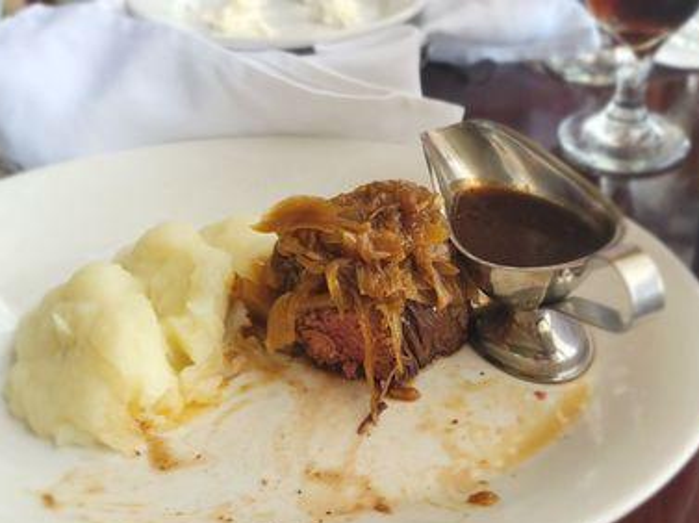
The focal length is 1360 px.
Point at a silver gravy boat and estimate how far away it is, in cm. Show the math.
Pixel: (546, 292)
Edge pixels: (470, 121), (590, 364)
Size in pixels = sqrt((590 - 470)^2 + (364 - 121)^2) = 271 px
Physical size ≈ 10.1 cm
Depth = focal length * physical size / size in pixels = 1360 * 10.1 / 271 = 50.7 cm
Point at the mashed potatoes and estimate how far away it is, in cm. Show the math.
Pixel: (132, 336)
Edge pixels: (30, 425), (253, 230)
Size in pixels = sqrt((253 - 30)^2 + (425 - 230)^2) = 296 px
Physical size ≈ 10.5 cm
Depth = focal length * physical size / size in pixels = 1360 * 10.5 / 296 = 48.2 cm
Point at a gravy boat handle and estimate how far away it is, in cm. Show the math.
Pixel: (633, 284)
Edge pixels: (577, 319), (655, 264)
Size in pixels = sqrt((655 - 577)^2 + (319 - 264)^2) = 95 px
Physical size ≈ 3.4 cm
Depth = focal length * physical size / size in pixels = 1360 * 3.4 / 95 = 48.7 cm
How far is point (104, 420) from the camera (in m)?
0.459
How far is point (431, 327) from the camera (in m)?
0.504
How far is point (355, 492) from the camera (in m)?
0.452
